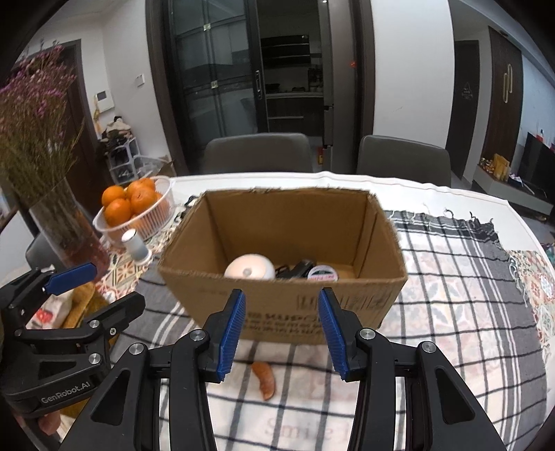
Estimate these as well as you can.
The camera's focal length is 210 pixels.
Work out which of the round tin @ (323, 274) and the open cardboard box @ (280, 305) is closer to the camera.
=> the open cardboard box
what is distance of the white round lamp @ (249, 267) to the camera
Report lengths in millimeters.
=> Somewhere near 276 mm.
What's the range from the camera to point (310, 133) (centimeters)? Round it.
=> I'd say 303 cm.
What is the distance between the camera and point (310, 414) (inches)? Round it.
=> 7 in or so.
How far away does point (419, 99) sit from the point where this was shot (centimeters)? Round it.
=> About 93 cm.
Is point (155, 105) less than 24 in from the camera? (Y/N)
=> N
